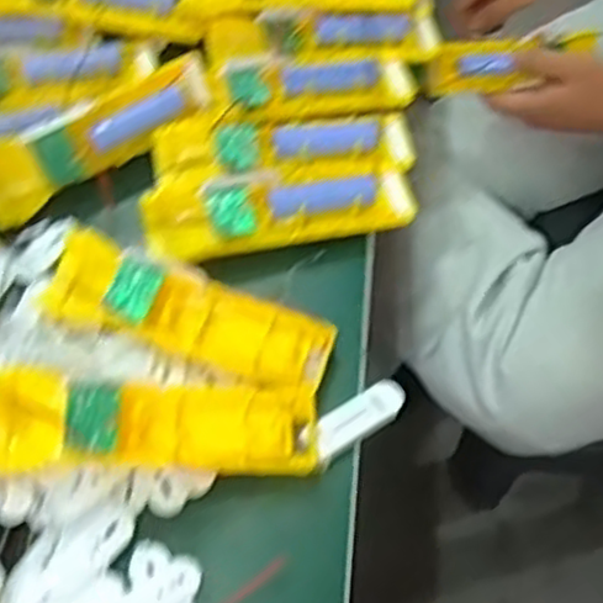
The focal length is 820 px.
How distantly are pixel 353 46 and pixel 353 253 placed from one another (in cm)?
16.0

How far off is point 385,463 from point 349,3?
73.8 centimetres

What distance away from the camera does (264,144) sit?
51.4 centimetres

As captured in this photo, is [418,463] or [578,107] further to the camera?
[418,463]

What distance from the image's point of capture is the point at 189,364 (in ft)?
1.466

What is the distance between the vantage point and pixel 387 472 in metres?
1.162

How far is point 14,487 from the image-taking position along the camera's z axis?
0.397 metres

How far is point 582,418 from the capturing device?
22.52 inches

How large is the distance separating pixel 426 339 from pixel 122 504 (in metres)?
0.289

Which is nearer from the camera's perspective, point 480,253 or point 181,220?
point 181,220

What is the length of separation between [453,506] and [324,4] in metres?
0.799

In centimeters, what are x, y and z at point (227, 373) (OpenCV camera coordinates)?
(-4.0, 3.9, 44.8)

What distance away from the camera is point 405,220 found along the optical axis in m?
0.505

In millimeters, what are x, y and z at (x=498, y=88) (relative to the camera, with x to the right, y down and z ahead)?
(169, -183, 707)

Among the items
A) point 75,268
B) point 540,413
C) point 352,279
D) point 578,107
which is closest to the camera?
point 75,268

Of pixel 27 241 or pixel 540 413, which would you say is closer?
pixel 27 241

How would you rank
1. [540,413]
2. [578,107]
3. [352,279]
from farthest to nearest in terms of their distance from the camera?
[578,107], [540,413], [352,279]

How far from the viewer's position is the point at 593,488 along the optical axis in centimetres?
118.1

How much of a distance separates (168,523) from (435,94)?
0.460 metres

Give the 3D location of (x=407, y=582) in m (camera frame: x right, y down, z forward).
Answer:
(0.146, 0.387, 1.128)

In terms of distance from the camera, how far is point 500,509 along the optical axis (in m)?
1.168

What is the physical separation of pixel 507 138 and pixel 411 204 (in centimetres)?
32.0

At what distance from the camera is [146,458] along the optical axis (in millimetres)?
405
